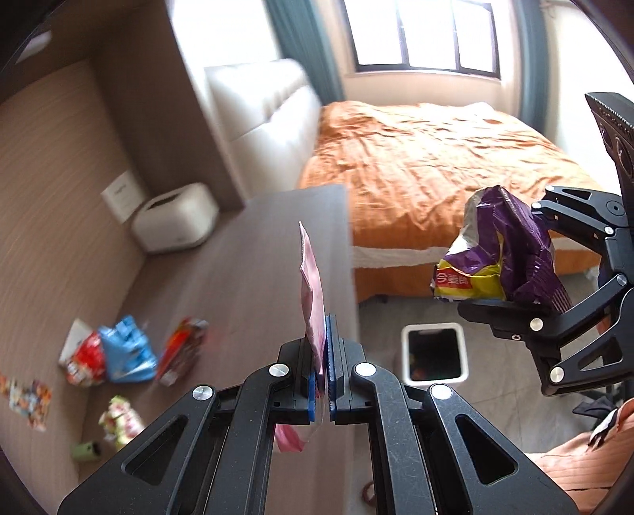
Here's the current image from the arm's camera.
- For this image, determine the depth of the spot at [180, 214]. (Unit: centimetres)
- Depth: 37.1 centimetres.
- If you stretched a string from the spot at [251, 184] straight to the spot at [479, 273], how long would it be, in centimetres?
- About 66.3 centimetres.
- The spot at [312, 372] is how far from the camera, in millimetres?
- Roughly 82 millimetres.
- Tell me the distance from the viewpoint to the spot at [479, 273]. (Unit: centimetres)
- Somewhere near 11.3 centimetres.
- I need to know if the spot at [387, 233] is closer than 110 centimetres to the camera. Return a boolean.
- true
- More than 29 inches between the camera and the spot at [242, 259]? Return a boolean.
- false
